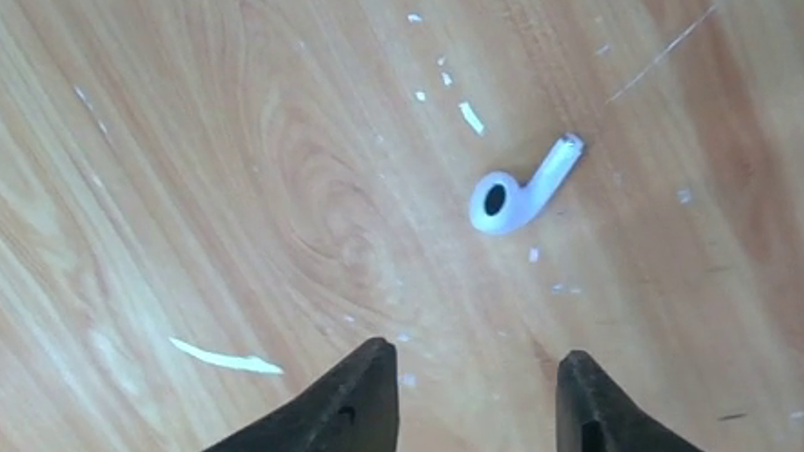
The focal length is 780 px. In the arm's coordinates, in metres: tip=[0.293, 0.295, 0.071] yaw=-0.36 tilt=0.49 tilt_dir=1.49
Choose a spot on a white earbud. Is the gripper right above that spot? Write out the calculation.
White earbud: pixel (505, 200)
Where the gripper would land: (516, 246)
Error right in the image ≈ -0.003 m
Error up in the image ≈ 0.013 m
Image right, in the arm's axes = (cos(yaw), sin(yaw)) = (cos(-0.36), sin(-0.36)) = (0.936, -0.352)
Image up, in the arm's axes = (-sin(yaw), cos(yaw)) = (0.352, 0.936)
Move = error right × image right + error up × image up = -0.003 × (0.936, -0.352) + 0.013 × (0.352, 0.936) = (0.002, 0.013) m
Target = tip + move = (0.293, 0.295) + (0.002, 0.013) = (0.295, 0.308) m
Length of the move = √(0.002² + 0.013²) = 0.013 m
Lined up (within 0.02 m)? 0.013 < 0.02, so yes
